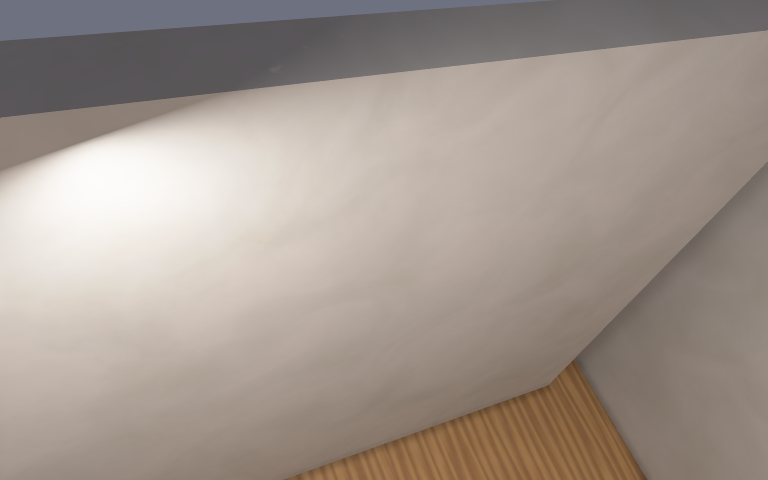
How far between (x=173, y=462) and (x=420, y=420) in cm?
115.6

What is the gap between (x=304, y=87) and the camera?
116.4cm

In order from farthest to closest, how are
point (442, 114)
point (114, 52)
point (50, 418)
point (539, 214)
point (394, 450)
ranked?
point (394, 450)
point (539, 214)
point (50, 418)
point (442, 114)
point (114, 52)

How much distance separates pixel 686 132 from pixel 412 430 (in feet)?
6.027

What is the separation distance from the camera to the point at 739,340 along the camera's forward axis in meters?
2.794

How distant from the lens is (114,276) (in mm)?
1367

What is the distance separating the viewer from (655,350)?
3193mm

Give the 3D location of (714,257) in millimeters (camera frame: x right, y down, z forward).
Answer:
(1267, 67, 2820)

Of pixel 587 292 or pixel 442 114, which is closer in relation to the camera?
pixel 442 114

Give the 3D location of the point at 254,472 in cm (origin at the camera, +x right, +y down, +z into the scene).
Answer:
(-48.2, 86.6, 274.0)

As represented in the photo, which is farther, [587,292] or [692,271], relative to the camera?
[692,271]

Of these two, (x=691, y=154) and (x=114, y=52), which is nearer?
(x=114, y=52)

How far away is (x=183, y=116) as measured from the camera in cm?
110.7

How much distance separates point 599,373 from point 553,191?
1974 mm

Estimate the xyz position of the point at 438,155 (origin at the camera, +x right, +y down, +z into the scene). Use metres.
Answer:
(0.110, -0.171, 1.487)

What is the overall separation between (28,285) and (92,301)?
14.1 centimetres

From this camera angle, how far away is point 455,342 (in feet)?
8.130

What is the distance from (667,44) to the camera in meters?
1.503

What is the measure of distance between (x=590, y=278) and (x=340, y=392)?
931 mm

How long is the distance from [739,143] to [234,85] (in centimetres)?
157.3

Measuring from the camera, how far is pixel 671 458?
127.43 inches

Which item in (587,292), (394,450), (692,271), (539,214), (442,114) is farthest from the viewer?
(394,450)

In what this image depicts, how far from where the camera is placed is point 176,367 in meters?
1.774
